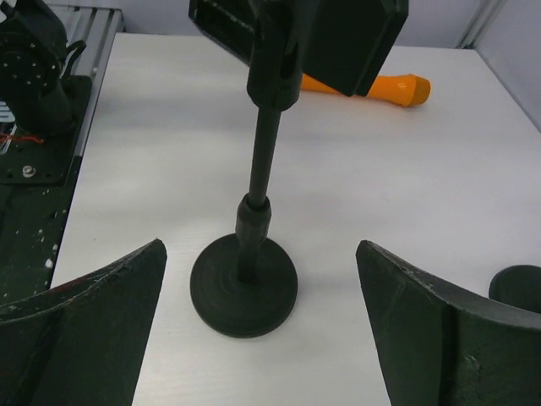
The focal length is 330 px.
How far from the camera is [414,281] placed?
0.321 feet

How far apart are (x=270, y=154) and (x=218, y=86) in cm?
38.1

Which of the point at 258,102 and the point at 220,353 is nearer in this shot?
the point at 258,102

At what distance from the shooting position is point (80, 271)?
0.330 metres

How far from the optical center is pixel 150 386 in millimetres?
281

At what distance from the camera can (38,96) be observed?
0.355 metres

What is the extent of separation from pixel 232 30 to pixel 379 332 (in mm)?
214

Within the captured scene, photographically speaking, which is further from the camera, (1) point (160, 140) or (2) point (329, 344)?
(1) point (160, 140)

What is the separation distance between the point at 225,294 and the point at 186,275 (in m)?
0.048

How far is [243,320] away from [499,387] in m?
0.269

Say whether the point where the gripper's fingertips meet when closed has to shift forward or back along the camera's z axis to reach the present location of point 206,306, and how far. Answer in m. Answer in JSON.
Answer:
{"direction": "forward", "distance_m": 0.169}

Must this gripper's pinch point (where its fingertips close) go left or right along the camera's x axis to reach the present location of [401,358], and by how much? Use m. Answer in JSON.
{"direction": "right", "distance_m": 0.045}

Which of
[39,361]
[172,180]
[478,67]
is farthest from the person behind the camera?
[478,67]

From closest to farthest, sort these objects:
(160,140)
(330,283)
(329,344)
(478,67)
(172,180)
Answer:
1. (329,344)
2. (330,283)
3. (172,180)
4. (160,140)
5. (478,67)

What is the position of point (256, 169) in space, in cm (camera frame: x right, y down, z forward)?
(-0.8, -2.1, 19.1)

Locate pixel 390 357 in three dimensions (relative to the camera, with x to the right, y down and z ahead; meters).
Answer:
(0.041, 0.051, 0.112)

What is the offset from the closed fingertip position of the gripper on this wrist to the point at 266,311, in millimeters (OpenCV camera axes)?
(0, 82, 170)

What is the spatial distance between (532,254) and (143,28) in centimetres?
73.7

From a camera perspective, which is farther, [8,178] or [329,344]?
[8,178]

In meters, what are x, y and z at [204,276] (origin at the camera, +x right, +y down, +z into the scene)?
(-0.067, 0.071, 0.334)

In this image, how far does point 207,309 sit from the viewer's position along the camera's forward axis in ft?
1.039

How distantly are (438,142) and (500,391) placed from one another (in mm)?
508

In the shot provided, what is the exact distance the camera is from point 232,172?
42.4 cm

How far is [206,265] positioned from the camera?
34.1 cm

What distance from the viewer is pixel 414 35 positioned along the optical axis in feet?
2.340

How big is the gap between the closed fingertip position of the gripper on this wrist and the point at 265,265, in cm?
20.2

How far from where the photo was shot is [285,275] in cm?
34.4
